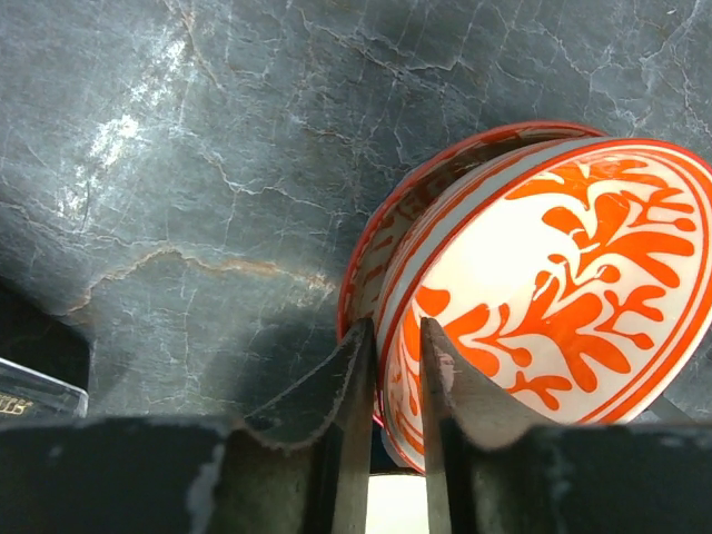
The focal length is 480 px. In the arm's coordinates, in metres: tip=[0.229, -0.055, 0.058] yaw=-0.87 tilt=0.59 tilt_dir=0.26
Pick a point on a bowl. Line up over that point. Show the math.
Bowl: at (563, 258)
Going straight down, the gripper lands at: (362, 272)
Error right in the image ~ 0.066 m
Error up in the image ~ 0.013 m
Image right, in the arm's axes = (cos(yaw), sin(yaw)) = (cos(-0.87), sin(-0.87)) = (0.645, -0.764)
Image up, in the arm's axes = (-sin(yaw), cos(yaw)) = (0.764, 0.645)
Move = error right * image right + error up * image up = 0.066 * (0.645, -0.764) + 0.013 * (0.764, 0.645) = (0.053, -0.042) m
New position = tip + move = (0.229, -0.055) + (0.053, -0.042) = (0.282, -0.097) m
Distance to move = sqrt(0.053**2 + (-0.042)**2) = 0.068 m
Lined up already (within 0.02 m)? 0.068 >= 0.02, so no
